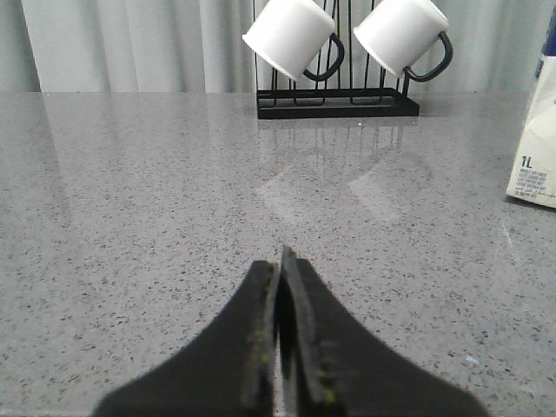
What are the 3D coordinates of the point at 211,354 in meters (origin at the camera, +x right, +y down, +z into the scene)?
(-0.011, 0.027, 0.070)

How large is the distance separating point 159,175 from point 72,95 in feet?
1.429

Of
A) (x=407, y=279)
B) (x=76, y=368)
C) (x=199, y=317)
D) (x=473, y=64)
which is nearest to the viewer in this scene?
(x=76, y=368)

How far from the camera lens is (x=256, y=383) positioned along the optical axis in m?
0.063

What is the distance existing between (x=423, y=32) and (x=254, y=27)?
20.7 cm

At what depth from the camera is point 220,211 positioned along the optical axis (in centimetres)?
33.8

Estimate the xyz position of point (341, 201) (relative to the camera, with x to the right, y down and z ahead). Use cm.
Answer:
(5.2, 1.1, 35.2)

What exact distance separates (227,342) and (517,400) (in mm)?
163

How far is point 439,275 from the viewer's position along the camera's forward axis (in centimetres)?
25.8

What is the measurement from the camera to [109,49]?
0.744 meters

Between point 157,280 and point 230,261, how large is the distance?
0.151 ft

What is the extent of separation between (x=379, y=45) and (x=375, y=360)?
0.518m

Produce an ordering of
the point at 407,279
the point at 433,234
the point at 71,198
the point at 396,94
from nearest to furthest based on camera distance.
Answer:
the point at 407,279 < the point at 433,234 < the point at 71,198 < the point at 396,94

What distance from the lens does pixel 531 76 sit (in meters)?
0.759

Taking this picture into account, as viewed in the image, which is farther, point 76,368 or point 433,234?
point 433,234

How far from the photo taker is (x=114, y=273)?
26.4 centimetres

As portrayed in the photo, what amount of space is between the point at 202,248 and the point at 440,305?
15.2cm

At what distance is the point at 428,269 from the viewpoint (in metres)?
0.264

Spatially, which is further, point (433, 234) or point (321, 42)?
point (321, 42)

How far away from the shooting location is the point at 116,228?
31.5 centimetres

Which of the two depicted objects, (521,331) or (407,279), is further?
(407,279)

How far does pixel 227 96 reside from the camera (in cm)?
72.4

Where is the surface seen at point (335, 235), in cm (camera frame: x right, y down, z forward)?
(4.0, 3.3, 30.2)
